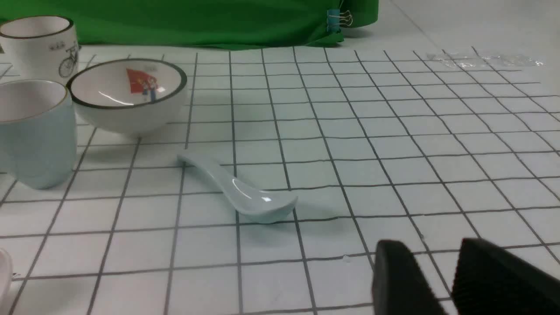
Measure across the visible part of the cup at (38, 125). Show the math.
Actual span ≈ 9.3 cm
Edges: (38, 79), (38, 188)
Span in the image = 188 − 79 = 109 px
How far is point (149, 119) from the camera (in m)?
0.37
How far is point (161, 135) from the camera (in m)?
0.42
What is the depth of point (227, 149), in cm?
40.4
